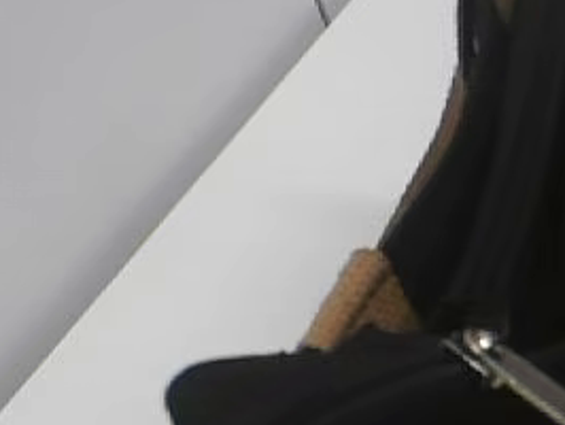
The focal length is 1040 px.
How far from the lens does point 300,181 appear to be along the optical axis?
0.42 meters

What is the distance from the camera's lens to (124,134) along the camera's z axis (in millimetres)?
554

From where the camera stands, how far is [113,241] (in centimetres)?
56.1

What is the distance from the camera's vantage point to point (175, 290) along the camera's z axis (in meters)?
0.40

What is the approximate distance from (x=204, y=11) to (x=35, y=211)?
0.14m

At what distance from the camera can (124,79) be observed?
0.55 meters

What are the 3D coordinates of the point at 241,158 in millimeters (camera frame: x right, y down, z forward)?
(-18, -23, 444)

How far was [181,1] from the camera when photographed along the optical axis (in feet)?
1.83

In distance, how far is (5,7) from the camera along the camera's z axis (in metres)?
0.48

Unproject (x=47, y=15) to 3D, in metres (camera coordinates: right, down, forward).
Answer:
(-0.112, -0.094, 0.501)

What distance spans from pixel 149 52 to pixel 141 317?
0.664ft

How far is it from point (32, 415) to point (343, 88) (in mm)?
191

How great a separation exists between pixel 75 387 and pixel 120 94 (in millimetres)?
210

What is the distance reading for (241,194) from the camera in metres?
0.43

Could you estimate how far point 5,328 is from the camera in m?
0.53

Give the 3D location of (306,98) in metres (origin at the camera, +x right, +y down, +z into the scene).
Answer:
(0.010, -0.049, 0.458)
